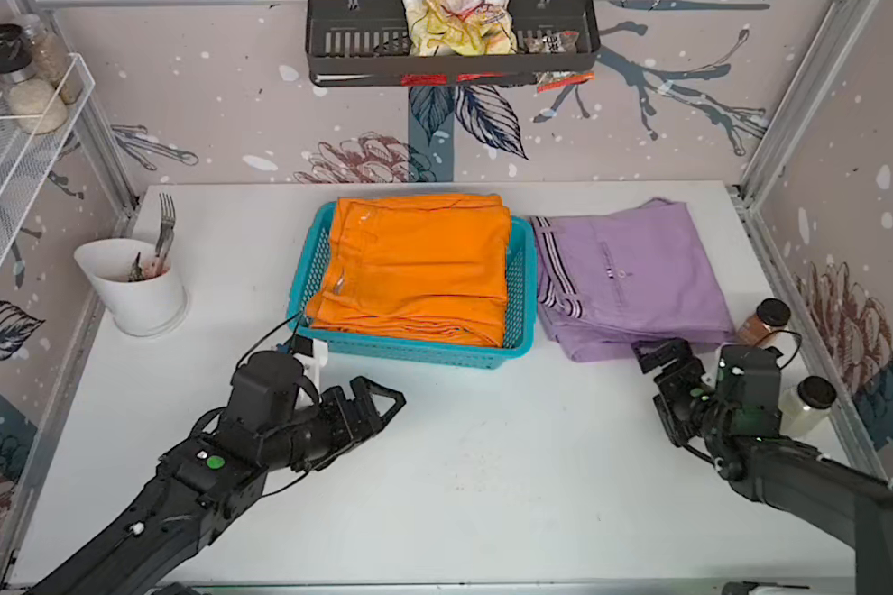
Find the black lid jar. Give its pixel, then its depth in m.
(9, 60), 0.795 m
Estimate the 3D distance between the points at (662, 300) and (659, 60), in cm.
40.2
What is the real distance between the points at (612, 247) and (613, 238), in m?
0.01
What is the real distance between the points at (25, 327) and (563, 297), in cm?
81.9
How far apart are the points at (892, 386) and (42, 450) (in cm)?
123.6
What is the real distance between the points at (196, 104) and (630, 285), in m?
0.80
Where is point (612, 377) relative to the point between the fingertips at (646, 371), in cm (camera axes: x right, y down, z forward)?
-2.7, 2.2, 7.0
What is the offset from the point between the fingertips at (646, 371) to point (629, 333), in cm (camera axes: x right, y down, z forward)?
0.9, -4.2, 9.8
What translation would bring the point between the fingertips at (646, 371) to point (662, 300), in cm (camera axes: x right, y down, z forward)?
6.7, -9.2, 11.3
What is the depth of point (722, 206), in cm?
121.9
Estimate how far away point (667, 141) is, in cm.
122.2
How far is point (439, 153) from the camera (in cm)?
123.5
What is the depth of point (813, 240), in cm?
111.1
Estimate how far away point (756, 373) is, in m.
0.70
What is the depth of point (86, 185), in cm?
115.2
